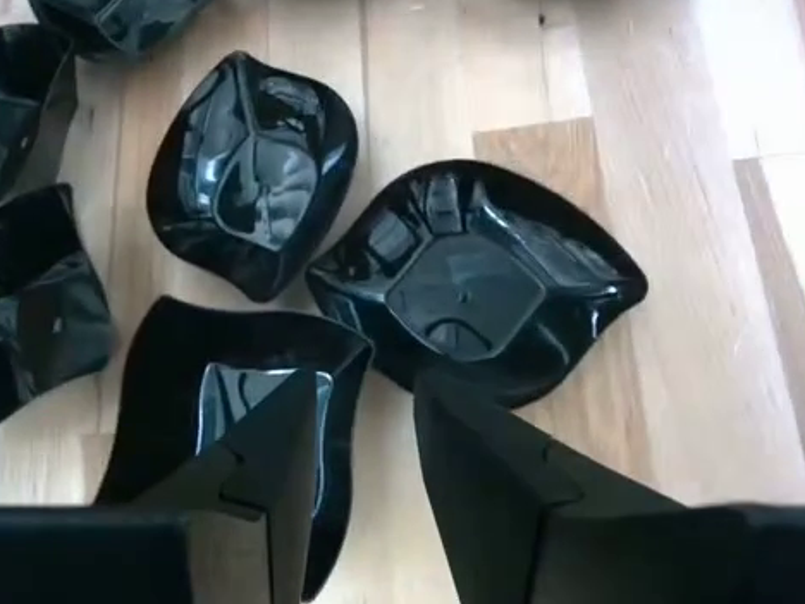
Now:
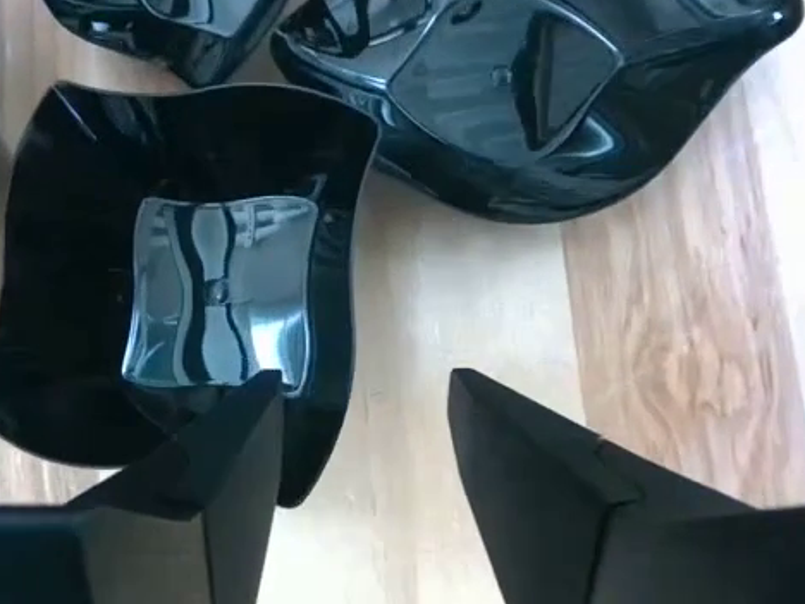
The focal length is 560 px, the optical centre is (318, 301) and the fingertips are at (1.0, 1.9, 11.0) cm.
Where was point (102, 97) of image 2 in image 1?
[192, 312]
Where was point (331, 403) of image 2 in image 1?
[335, 527]
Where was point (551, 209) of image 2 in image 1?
[499, 397]
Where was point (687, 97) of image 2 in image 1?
[583, 328]
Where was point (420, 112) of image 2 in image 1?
[408, 318]
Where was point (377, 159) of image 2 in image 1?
[374, 360]
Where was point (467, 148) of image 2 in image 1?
[439, 347]
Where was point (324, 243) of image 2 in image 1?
[335, 417]
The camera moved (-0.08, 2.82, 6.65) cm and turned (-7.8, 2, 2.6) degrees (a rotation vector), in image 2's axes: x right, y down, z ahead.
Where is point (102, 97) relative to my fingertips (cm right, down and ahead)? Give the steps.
Match in image 1: (192, 312)
Lens distortion: small
With the camera's turn undone = (192, 312) rotated by (7.8, -2, -2.6) degrees = (169, 242)
Parallax in y = 242 - 97 = 145 px
Pixels from centre = 242 - 301 = -59 px
Depth = (focal length * move down - pixels from centre * move ahead) / parallax = (560 * 2.82 - (-59) * 6.65) / 145 = (1579.2 - (-392.35)) / 145 = 1971.55 / 145 = 13.6 cm
Right of the camera = (x - centre x) * depth / focal length = (102 - 318) * 13.6 / 560 = -5.2 cm
Down from the camera = (y - centre y) * depth / focal length = (97 - 301) * 13.6 / 560 = -5.0 cm
Offset = (right, down, depth) - fingertips = (-5.2, -5.0, 13.6) - (1.0, 1.9, 11.0) = (-6.2, -6.9, 2.6) cm
Would the fingertips close on that exact spot? no
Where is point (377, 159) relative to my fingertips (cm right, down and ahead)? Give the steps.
Match in image 1: (374, 360)
Lens distortion: small
With the camera's turn undone = (374, 360) rotated by (7.8, -2, -2.6) degrees = (355, 281)
Parallax in y = 281 - 159 = 122 px
Pixels from centre = 281 - 301 = -20 px
Depth = (focal length * move down - pixels from centre * move ahead) / parallax = (560 * 2.82 - (-20) * 6.65) / 122 = (1579.2 - (-133)) / 122 = 1712.2 / 122 = 14.0 cm
Right of the camera = (x - centre x) * depth / focal length = (377 - 318) * 14.0 / 560 = 1.5 cm
Down from the camera = (y - centre y) * depth / focal length = (159 - 301) * 14.0 / 560 = -3.5 cm
Offset = (right, down, depth) - fingertips = (1.5, -3.5, 14.0) - (1.0, 1.9, 11.0) = (0.5, -5.4, 3.0) cm
Would the fingertips close on that exact spot? no
